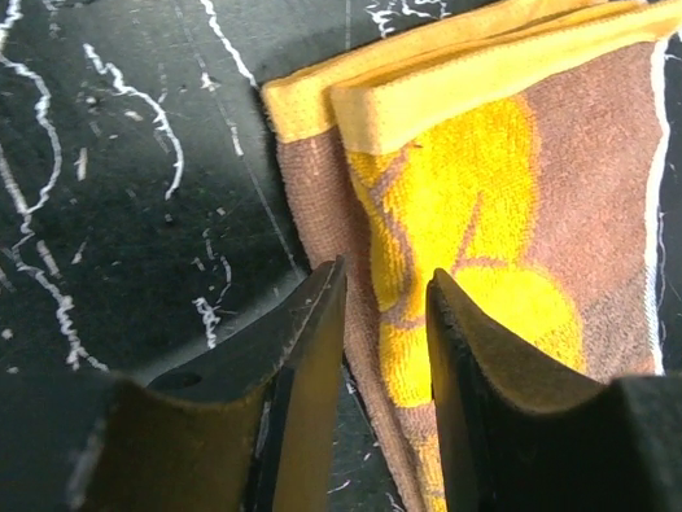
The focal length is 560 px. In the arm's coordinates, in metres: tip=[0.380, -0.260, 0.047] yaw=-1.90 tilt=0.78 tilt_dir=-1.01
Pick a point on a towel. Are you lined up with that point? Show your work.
Towel: at (471, 132)
Where the gripper would land, going straight down: (360, 261)
Gap right in the picture ~ 0.035 m
Gap up in the picture ~ 0.035 m
Picture right, in the arm's axes = (cos(yaw), sin(yaw)) = (cos(-1.90), sin(-1.90)) = (-0.323, -0.946)
Picture up, in the arm's axes = (-sin(yaw), cos(yaw)) = (0.946, -0.323)
Move = gap right * picture right + gap up * picture up = 0.035 * (-0.323, -0.946) + 0.035 * (0.946, -0.323) = (0.022, -0.044) m
Goal = tip + move = (0.380, -0.260) + (0.022, -0.044) = (0.402, -0.304) m
Distance to move = sqrt(0.022**2 + (-0.044)**2) = 0.049 m
Lined up (within 0.02 m)? 0.049 >= 0.02, so no
